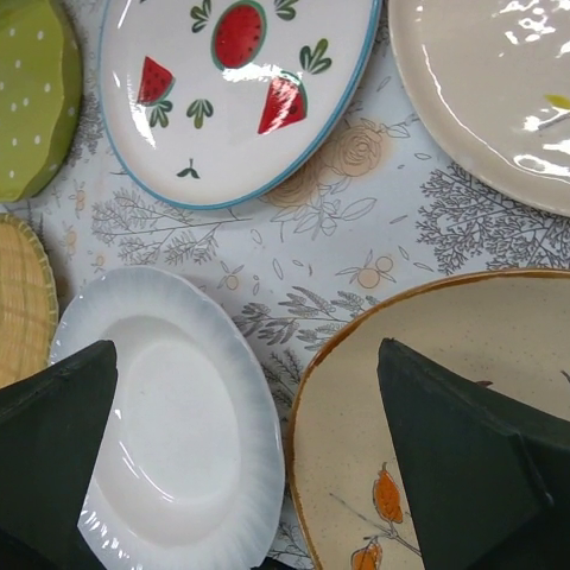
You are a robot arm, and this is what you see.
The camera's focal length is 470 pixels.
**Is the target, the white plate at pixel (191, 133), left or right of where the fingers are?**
Left

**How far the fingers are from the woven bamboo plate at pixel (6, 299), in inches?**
14.6 inches

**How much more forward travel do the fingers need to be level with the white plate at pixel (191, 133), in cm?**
18.6 centimetres

